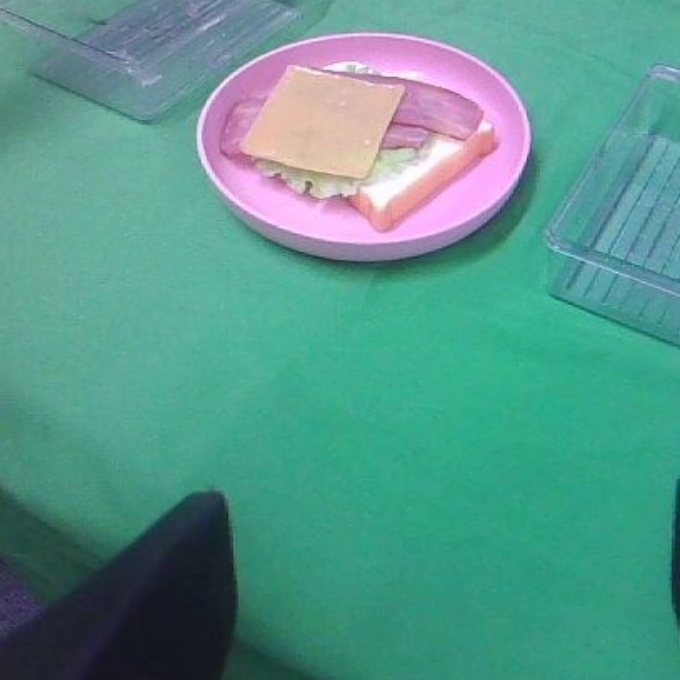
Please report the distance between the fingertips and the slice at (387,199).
around 14.8 inches
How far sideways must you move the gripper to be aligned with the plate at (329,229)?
left 2.3 inches
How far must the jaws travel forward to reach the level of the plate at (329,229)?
around 14.7 inches
